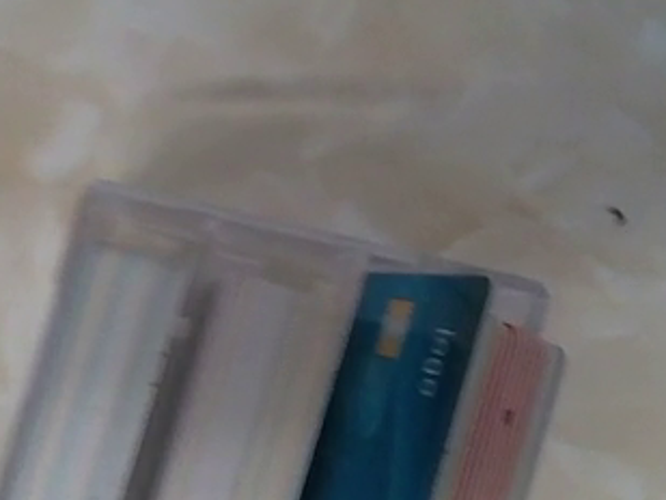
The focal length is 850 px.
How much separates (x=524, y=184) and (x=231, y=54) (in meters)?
0.086

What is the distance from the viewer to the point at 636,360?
201 mm

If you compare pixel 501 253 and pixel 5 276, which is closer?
pixel 501 253

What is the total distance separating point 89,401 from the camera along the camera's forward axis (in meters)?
0.163

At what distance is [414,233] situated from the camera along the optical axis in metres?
0.215

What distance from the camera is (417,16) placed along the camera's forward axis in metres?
0.226

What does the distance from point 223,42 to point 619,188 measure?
0.111 m

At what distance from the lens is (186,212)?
22.8 cm

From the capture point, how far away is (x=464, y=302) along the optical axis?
0.463 ft

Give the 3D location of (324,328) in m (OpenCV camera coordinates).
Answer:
(-0.002, 0.015, 0.158)

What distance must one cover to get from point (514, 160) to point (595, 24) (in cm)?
4.0

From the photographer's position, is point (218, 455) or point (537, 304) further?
point (537, 304)

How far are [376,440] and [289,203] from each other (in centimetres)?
9.2

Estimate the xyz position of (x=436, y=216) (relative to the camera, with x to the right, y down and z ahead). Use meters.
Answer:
(0.026, -0.008, 0.215)

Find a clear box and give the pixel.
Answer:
[130,455]

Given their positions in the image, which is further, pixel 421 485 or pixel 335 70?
pixel 335 70

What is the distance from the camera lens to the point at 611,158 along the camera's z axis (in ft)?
0.691

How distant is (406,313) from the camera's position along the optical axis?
5.91 inches
